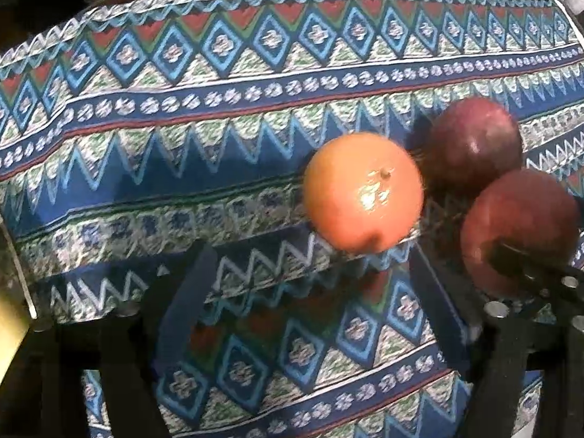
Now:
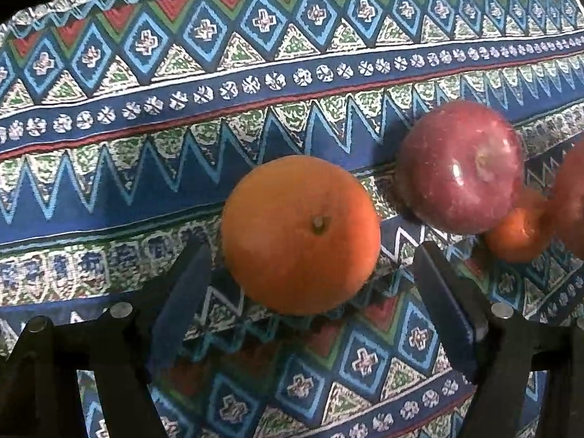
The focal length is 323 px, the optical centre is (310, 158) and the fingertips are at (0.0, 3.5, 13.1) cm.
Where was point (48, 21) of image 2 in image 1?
[126, 20]
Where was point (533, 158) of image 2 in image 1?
[531, 150]
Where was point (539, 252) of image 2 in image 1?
[539, 221]
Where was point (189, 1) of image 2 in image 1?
[257, 14]
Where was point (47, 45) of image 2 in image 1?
[129, 39]
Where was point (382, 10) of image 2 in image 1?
[407, 29]
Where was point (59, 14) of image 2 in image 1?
[137, 15]
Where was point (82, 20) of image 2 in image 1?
[161, 21]
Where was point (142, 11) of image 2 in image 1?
[217, 19]
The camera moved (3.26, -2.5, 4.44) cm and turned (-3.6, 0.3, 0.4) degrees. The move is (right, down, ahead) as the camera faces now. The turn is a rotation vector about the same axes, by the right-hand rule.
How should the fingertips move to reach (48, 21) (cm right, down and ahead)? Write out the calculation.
Same point in image 1: (126, 20)
Lens distortion: too large to triangulate
Estimated depth ≈ 14.3 cm
Right of the camera ≈ -17.0 cm
Down from the camera ≈ -8.9 cm
Offset = (right, down, depth) - fingertips = (-17.0, -8.9, 14.3) - (0.0, 3.5, 13.1) = (-17.0, -12.4, 1.2) cm
Between the fingers? no
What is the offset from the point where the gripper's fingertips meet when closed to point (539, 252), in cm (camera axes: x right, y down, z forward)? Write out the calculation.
Same point in image 1: (539, 221)
Lens distortion: too large to triangulate
Estimated depth ≈ 15.4 cm
Right of the camera ≈ 13.9 cm
Down from the camera ≈ 5.7 cm
Offset = (right, down, depth) - fingertips = (13.9, 5.7, 15.4) - (0.0, 3.5, 13.1) = (13.9, 2.2, 2.3) cm
Between the fingers? no
